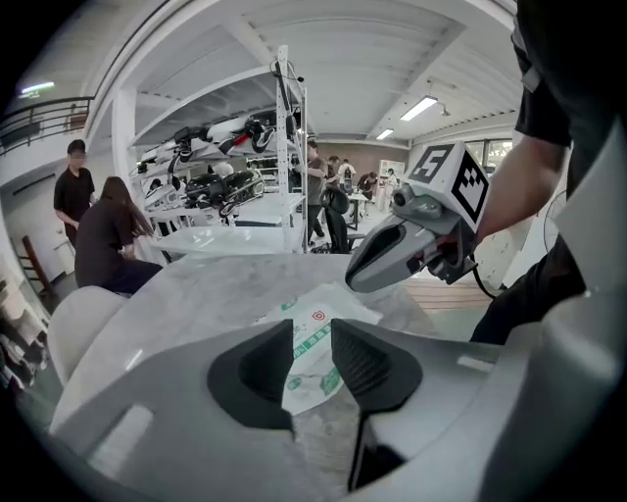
Q1. does the camera sit more than 60 inches from the point at (256, 178)
Return a boolean.
A1. False

Q2. does the camera sit more than 10 inches from the point at (377, 233)
Return a boolean.
A2. False

Q3. does the camera sit more than 6 inches from the point at (311, 305)
Return a boolean.
A3. True

Q4. does the camera sit more than 9 inches from the point at (408, 274)
Return a boolean.
A4. False

